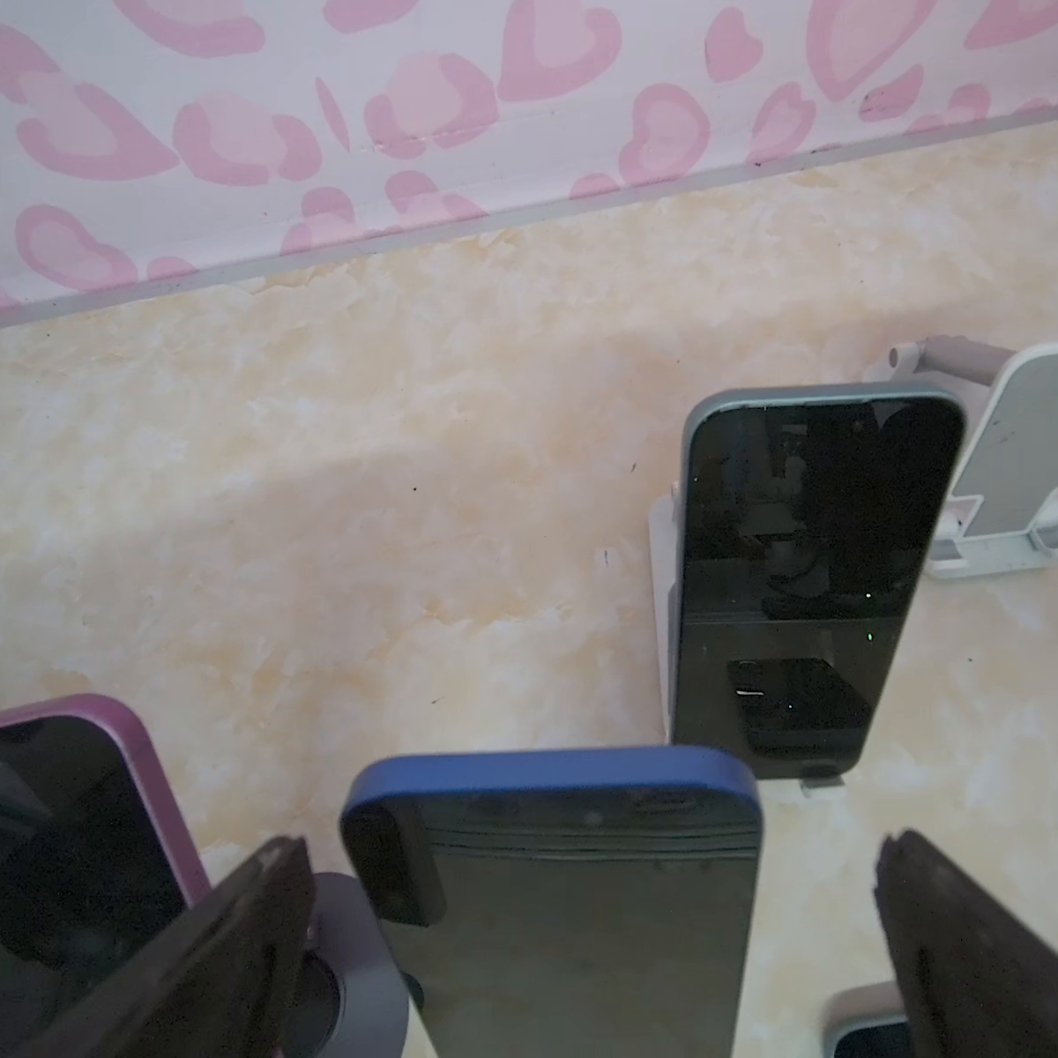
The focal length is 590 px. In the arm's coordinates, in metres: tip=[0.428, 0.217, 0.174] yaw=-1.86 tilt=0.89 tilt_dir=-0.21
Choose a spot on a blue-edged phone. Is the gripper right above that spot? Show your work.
Blue-edged phone: pixel (562, 875)
Where the gripper would land: (583, 869)
Error right in the image ≈ -0.004 m
Error up in the image ≈ -0.001 m
Image right, in the arm's axes = (cos(yaw), sin(yaw)) = (cos(-1.86), sin(-1.86)) = (-0.285, -0.958)
Image up, in the arm's axes = (-sin(yaw), cos(yaw)) = (0.958, -0.285)
Move = error right * image right + error up * image up = -0.004 * (-0.285, -0.958) + (-0.001) * (0.958, -0.285) = (0.000, 0.004) m
New position = tip + move = (0.428, 0.217) + (0.000, 0.004) = (0.428, 0.221) m
Distance to move = sqrt(0.000^2 + 0.004^2) = 0.004 m
Lined up (within 0.02 m)? 0.004 < 0.02, so yes
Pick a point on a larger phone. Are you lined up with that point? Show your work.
Larger phone: pixel (815, 468)
Where the gripper would land: (583, 869)
Error right in the image ≈ 0.057 m
Error up in the image ≈ 0.084 m
Image right, in the arm's axes = (cos(yaw), sin(yaw)) = (cos(-1.86), sin(-1.86)) = (-0.285, -0.958)
Image up, in the arm's axes = (-sin(yaw), cos(yaw)) = (0.958, -0.285)
Move = error right * image right + error up * image up = 0.057 * (-0.285, -0.958) + 0.084 * (0.958, -0.285) = (0.064, -0.079) m
New position = tip + move = (0.428, 0.217) + (0.064, -0.079) = (0.492, 0.138) m
Distance to move = sqrt(0.064^2 + (-0.079)^2) = 0.102 m
Lined up (within 0.02 m)? 0.102 >= 0.02, so no
